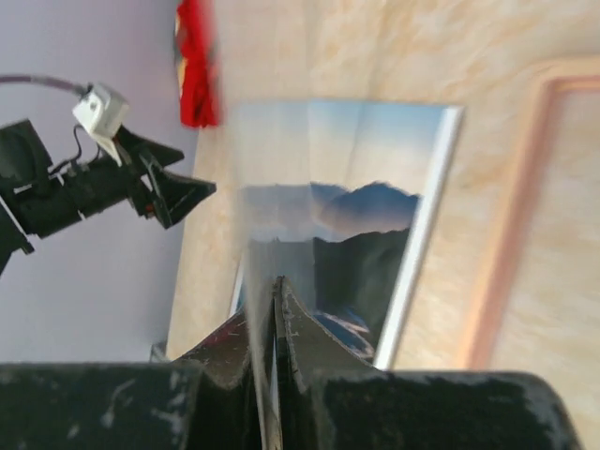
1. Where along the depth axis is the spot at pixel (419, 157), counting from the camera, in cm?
roughly 41.7 centimetres
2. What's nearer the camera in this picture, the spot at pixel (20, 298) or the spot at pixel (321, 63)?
the spot at pixel (321, 63)
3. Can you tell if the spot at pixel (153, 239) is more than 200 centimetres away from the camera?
no
